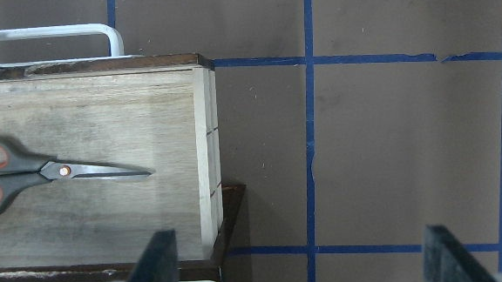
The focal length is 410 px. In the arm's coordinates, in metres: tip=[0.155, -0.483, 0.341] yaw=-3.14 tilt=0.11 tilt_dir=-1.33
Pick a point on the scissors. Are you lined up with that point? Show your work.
Scissors: pixel (14, 171)
Where the gripper would land: (286, 139)
Error right in the image ≈ -0.262 m
Error up in the image ≈ -0.012 m
Image right, in the arm's axes = (cos(yaw), sin(yaw)) = (cos(-3.14), sin(-3.14)) = (-1.000, -0.002)
Image up, in the arm's axes = (-sin(yaw), cos(yaw)) = (0.002, -1.000)
Move = error right * image right + error up * image up = -0.262 * (-1.000, -0.002) + (-0.012) * (0.002, -1.000) = (0.262, 0.013) m
Target = tip + move = (0.155, -0.483) + (0.262, 0.013) = (0.417, -0.470) m
Distance to move = sqrt(0.262^2 + 0.013^2) = 0.262 m
Lined up (within 0.02 m)? 0.262 >= 0.02, so no
